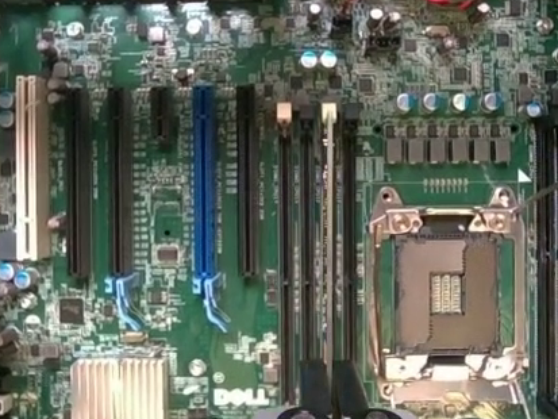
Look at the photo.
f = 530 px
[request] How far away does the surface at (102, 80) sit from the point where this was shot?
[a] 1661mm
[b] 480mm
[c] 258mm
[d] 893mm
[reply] c
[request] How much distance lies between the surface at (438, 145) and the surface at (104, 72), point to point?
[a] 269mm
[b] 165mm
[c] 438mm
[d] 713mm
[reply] b
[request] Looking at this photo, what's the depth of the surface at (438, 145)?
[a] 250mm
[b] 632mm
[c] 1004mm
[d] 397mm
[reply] a
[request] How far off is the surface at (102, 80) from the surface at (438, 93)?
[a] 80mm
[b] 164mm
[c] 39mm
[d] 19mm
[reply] b
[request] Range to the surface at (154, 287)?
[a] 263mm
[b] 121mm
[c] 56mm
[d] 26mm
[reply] a
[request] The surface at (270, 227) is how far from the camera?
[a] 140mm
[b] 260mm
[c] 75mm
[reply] b
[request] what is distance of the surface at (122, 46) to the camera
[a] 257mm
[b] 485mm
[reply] a
